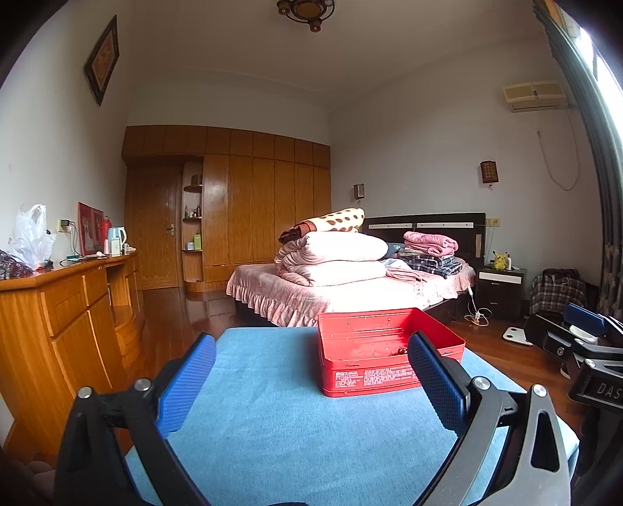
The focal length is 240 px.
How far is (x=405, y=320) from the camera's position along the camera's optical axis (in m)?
0.552

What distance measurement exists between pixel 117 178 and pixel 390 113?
4138 millimetres

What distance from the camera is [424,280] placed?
1.575 meters

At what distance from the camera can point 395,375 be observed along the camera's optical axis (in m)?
0.327

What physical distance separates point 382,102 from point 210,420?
13.598 ft

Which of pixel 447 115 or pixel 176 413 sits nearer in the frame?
pixel 176 413

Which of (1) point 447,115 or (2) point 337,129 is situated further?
(2) point 337,129

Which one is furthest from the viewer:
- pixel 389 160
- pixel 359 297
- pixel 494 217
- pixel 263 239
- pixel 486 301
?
pixel 263 239

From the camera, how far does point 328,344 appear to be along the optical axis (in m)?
0.524

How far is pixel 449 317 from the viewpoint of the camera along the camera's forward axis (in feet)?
5.884

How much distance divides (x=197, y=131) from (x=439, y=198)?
355.9cm

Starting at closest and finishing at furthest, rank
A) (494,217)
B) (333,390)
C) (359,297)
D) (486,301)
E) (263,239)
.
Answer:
(333,390) → (359,297) → (486,301) → (494,217) → (263,239)

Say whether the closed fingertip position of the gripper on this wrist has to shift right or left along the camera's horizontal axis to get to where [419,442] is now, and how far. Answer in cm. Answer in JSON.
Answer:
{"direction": "right", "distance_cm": 13.3}

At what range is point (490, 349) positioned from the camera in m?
1.260

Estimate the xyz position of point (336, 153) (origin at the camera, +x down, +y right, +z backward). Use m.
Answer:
(-2.093, 0.462, -4.110)

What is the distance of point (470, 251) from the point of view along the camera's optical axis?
2.234 metres

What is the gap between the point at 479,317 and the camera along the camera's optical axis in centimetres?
176.5

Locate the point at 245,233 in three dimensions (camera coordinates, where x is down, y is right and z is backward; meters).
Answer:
(-0.493, -1.004, -3.566)

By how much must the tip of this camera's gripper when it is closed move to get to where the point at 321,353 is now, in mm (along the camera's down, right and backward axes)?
(106, 17, -235)

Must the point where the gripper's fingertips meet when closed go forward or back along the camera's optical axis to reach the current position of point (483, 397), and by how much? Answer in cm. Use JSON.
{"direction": "back", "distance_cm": 7.6}

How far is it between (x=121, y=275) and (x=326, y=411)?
6.284ft

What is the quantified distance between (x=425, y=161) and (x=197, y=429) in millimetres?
3299

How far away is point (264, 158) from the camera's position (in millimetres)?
3602

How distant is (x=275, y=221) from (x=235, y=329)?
3361mm

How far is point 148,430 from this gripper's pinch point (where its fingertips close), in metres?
0.099

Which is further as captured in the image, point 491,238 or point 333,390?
point 491,238

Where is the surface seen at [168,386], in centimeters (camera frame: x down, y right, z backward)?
(4.2, -5.0, -6.5)
